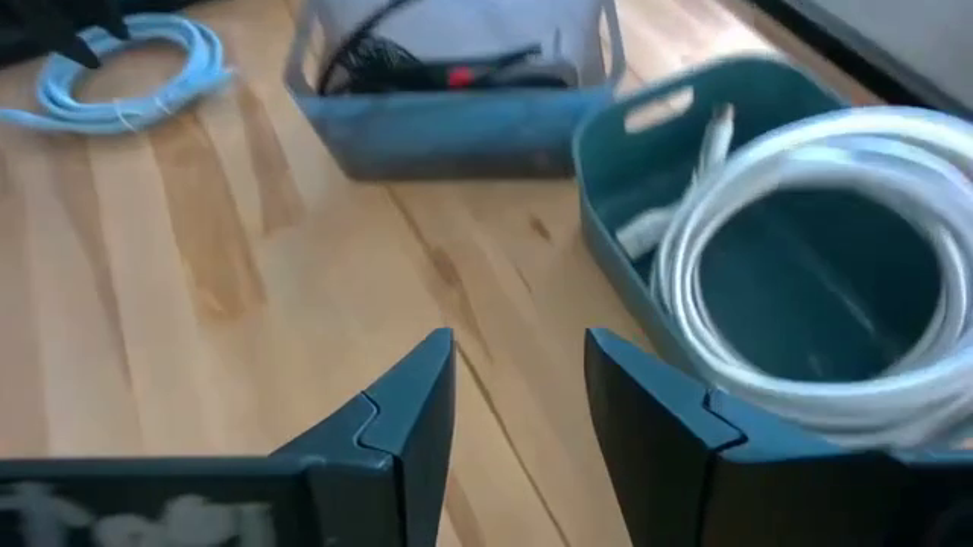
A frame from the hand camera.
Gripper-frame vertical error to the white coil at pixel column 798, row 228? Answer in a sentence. In the gripper frame, the vertical correction needed to align with the white coil at pixel column 798, row 228 is 2.4 cm down.
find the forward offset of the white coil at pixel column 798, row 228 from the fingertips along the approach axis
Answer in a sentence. The along-axis distance from the fingertips to the white coil at pixel column 798, row 228 works out to 19.3 cm.
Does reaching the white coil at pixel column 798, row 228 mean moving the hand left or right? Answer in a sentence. The white coil at pixel column 798, row 228 lies to the gripper's right.
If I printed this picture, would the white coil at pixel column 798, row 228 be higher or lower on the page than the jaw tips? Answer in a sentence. In the picture, the white coil at pixel column 798, row 228 appears higher than the jaw tips.
